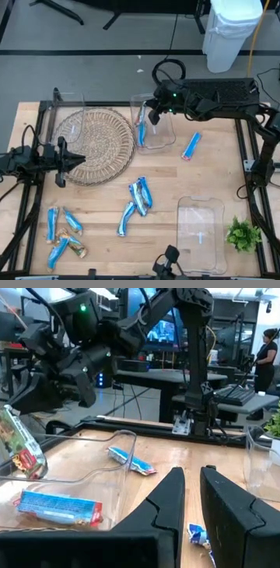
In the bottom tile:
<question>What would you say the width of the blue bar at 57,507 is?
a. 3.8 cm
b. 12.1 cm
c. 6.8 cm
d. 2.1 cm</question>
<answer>a</answer>
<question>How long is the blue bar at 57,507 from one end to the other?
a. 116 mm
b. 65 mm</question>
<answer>a</answer>
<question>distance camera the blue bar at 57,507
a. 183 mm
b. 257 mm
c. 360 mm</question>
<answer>c</answer>
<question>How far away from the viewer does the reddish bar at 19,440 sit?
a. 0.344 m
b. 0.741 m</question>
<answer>a</answer>
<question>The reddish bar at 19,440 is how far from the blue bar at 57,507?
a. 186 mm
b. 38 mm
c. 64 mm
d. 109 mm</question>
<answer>d</answer>
